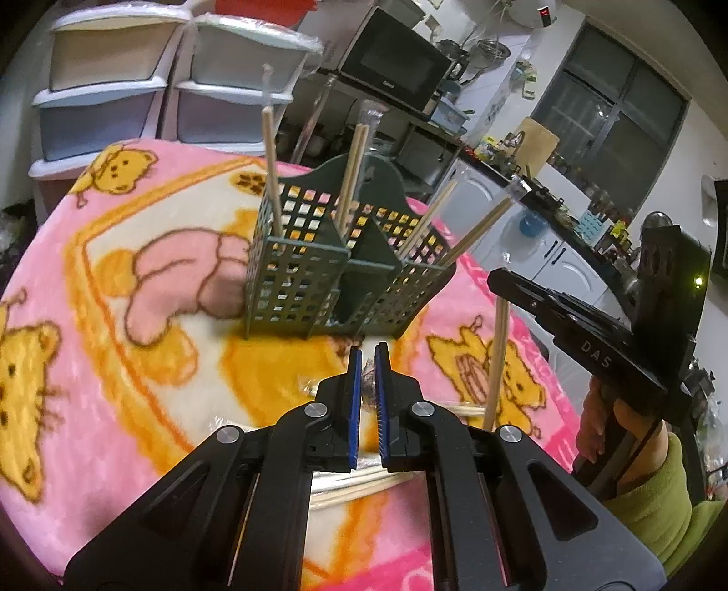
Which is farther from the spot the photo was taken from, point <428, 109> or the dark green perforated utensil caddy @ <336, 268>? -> Between the dark green perforated utensil caddy @ <336, 268> and point <428, 109>, the one that lies farther from the camera is point <428, 109>.
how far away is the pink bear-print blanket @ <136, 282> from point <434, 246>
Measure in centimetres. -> The estimated distance from the pink bear-print blanket @ <136, 282> to point <434, 246> is 30.3 centimetres.
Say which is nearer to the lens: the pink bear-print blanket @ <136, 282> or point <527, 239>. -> Weighing the pink bear-print blanket @ <136, 282> against point <527, 239> for camera distance, the nearer is the pink bear-print blanket @ <136, 282>.
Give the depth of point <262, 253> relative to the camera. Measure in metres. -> The distance between the lens and point <262, 253> is 0.177 metres.
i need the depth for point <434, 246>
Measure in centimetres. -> In this image, the depth of point <434, 246> is roughly 27.7 centimetres.
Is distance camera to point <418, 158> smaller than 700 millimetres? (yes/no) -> No.
